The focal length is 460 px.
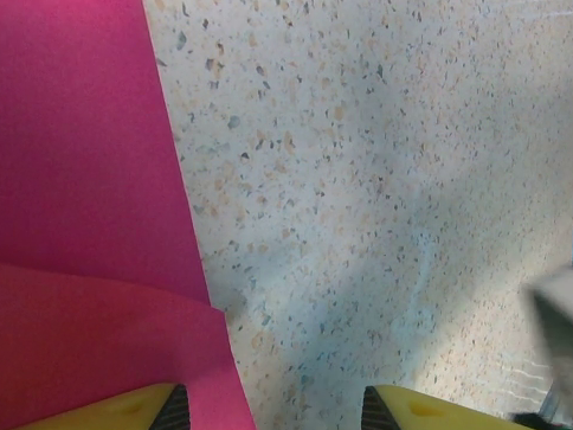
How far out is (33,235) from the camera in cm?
7.0

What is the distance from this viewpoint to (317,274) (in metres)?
0.135

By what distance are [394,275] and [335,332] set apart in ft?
0.132

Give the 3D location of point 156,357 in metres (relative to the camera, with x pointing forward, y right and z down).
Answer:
(0.089, -0.026, 0.028)

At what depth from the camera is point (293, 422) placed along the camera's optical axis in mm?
132

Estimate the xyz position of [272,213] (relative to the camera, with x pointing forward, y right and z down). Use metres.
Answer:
(0.118, -0.004, 0.000)

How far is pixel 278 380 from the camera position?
12.5 cm

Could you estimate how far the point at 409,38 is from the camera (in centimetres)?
16.5

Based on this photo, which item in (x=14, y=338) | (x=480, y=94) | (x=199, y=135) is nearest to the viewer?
(x=14, y=338)

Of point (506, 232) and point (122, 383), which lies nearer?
point (122, 383)

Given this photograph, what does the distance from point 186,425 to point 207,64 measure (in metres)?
0.075

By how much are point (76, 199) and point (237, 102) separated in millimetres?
44

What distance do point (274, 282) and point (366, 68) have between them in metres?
0.073

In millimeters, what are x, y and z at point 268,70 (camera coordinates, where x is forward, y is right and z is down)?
(112, -4, -34)

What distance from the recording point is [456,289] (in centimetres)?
22.5

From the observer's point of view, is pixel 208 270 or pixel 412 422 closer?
pixel 412 422

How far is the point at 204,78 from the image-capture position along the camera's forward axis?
97 mm

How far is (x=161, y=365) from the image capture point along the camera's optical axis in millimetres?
90

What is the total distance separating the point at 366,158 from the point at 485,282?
150mm

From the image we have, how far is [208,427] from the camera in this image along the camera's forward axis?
10.3 centimetres

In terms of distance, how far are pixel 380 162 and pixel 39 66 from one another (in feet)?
0.365

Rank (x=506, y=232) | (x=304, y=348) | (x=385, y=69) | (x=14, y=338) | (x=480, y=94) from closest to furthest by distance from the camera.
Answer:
1. (x=14, y=338)
2. (x=304, y=348)
3. (x=385, y=69)
4. (x=480, y=94)
5. (x=506, y=232)

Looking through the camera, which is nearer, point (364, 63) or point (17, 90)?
point (17, 90)
